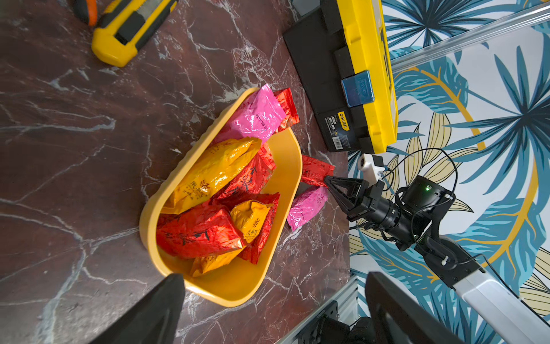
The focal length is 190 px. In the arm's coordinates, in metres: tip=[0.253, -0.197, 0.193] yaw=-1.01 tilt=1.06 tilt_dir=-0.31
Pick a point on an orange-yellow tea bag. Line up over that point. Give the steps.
Orange-yellow tea bag: pixel (224, 158)
Going straight down, the gripper lands at: (136, 237)
Offset right in the picture ≈ 0.042 m
Offset up in the picture ≈ 0.075 m
Picture right, in the arm's axes = (cos(yaw), sin(yaw)) = (cos(-1.01), sin(-1.01)) = (0.532, -0.847)
Picture up, in the arm's axes = (-sin(yaw), cos(yaw)) = (0.847, 0.532)
Move = offset right × picture right + offset up × picture up = 0.042 × (0.532, -0.847) + 0.075 × (0.847, 0.532) = (0.086, 0.004) m
Goal = tip + move = (0.253, -0.197) + (0.086, 0.004) = (0.339, -0.193) m
Length of the move = √(0.086² + 0.004²) = 0.086 m
Lined up before moving (within 0.02 m)? 0.086 ≥ 0.02, so no
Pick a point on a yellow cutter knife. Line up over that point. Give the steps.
Yellow cutter knife: pixel (129, 23)
Going straight down, the gripper lands at: (136, 237)
Offset right in the picture ≈ -0.029 m
Offset up in the picture ≈ 0.199 m
Picture right, in the arm's axes = (cos(yaw), sin(yaw)) = (cos(-1.01), sin(-1.01)) = (0.532, -0.847)
Picture up, in the arm's axes = (-sin(yaw), cos(yaw)) = (0.847, 0.532)
Move = offset right × picture right + offset up × picture up = -0.029 × (0.532, -0.847) + 0.199 × (0.847, 0.532) = (0.153, 0.130) m
Goal = tip + move = (0.253, -0.197) + (0.153, 0.130) = (0.406, -0.067) m
Length of the move = √(0.153² + 0.130²) = 0.201 m
Lined up before moving (within 0.02 m)? 0.201 ≥ 0.02, so no
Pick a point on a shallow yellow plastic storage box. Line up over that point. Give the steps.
Shallow yellow plastic storage box: pixel (228, 285)
Going straight down, the gripper lands at: (136, 237)
Offset right in the picture ≈ 0.086 m
Offset up in the picture ≈ -0.061 m
Picture right, in the arm's axes = (cos(yaw), sin(yaw)) = (cos(-1.01), sin(-1.01)) = (0.532, -0.847)
Picture up, in the arm's axes = (-sin(yaw), cos(yaw)) = (0.847, 0.532)
Move = offset right × picture right + offset up × picture up = 0.086 × (0.532, -0.847) + (-0.061) × (0.847, 0.532) = (-0.006, -0.105) m
Goal = tip + move = (0.253, -0.197) + (-0.006, -0.105) = (0.247, -0.302) m
Length of the move = √((-0.006)² + (-0.105)²) = 0.105 m
Lined up before moving (within 0.02 m)? 0.105 ≥ 0.02, so no
